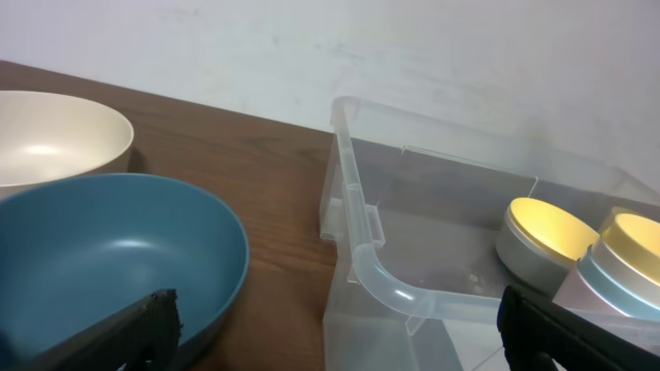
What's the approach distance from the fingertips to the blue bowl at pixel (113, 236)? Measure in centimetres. 16.6 centimetres or so.
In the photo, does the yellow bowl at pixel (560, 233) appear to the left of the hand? no
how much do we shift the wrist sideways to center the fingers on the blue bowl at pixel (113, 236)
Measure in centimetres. 18.7 centimetres to the left.
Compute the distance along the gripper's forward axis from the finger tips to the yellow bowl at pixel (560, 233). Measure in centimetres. About 24.3 centimetres, forward only.
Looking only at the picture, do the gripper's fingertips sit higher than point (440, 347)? Yes.
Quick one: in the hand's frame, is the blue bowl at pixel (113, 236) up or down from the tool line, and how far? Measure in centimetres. Go 9.2 centimetres down.
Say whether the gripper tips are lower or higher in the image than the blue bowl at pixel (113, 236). In the image, the gripper tips appear lower than the blue bowl at pixel (113, 236).
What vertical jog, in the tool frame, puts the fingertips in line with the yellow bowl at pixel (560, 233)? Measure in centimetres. The gripper should go 14.1 centimetres down.
